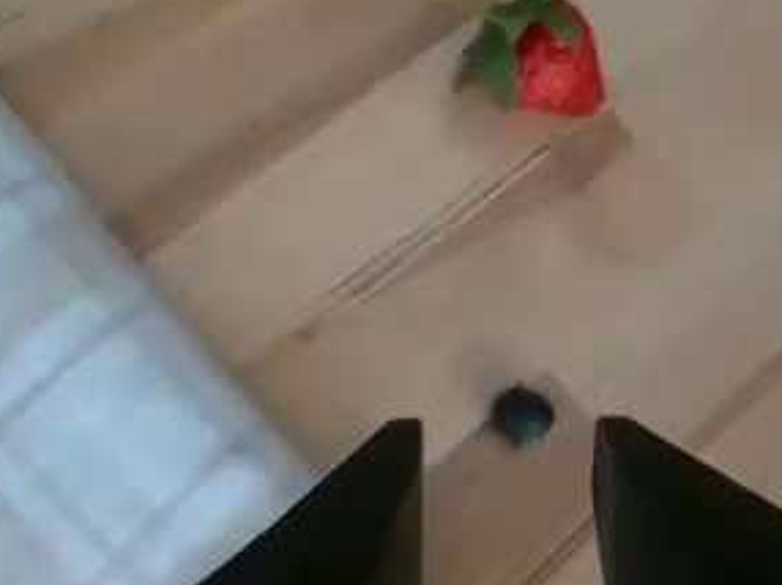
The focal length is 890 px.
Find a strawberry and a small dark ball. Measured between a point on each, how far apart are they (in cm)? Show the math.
Strawberry: pixel (531, 56), depth ≈ 22.2 cm
Small dark ball: pixel (523, 414), depth ≈ 22.1 cm
Offset across the image ≈ 8.9 cm
Depth offset = 22.2 − 22.1 = 0.1 cm
Total distance = √(offset across the image² + depth offset²) = √(8.9² + 0.1²) = 8.9 cm
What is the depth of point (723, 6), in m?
0.262
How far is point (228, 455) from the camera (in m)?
0.196
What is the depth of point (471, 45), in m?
0.242
